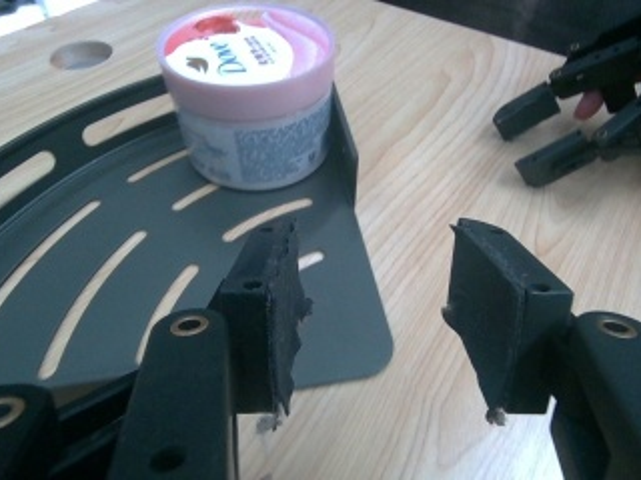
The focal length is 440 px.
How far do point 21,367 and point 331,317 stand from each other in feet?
0.45

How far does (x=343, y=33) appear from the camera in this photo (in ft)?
1.33

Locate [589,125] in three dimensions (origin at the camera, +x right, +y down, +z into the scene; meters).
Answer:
(0.202, -0.086, 0.315)

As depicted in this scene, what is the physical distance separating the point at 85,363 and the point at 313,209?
13.7 centimetres

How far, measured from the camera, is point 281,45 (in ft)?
0.77

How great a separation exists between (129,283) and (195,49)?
0.419 ft

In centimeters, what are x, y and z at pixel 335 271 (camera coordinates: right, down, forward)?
(0.8, 1.6, 22.6)

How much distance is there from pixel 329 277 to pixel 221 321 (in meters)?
0.15

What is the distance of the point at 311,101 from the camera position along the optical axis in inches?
9.16

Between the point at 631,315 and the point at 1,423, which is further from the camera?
the point at 631,315

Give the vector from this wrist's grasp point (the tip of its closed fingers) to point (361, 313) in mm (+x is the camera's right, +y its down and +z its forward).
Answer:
(6, 28, 96)

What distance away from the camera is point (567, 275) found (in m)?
0.23

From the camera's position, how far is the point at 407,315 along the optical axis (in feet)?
0.69

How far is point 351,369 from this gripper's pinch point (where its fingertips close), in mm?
92

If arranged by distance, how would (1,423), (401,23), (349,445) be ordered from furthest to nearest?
(401,23)
(349,445)
(1,423)

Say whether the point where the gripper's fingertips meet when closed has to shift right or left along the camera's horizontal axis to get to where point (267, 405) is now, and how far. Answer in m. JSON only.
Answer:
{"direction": "left", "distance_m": 0.024}

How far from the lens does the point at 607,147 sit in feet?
0.77

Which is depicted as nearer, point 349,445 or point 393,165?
point 349,445

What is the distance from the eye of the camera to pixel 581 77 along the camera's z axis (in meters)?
0.27

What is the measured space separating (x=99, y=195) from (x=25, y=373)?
11.0 centimetres

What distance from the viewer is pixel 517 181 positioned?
27.5 cm

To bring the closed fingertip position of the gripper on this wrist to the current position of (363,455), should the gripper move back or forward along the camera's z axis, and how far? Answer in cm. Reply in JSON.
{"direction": "forward", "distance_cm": 5.7}

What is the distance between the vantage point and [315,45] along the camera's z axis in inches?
9.33

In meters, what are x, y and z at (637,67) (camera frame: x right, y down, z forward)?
(0.190, -0.104, 0.251)

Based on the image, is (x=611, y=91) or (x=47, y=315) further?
(x=611, y=91)

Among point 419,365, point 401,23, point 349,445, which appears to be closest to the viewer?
point 349,445

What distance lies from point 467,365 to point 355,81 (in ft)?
0.81
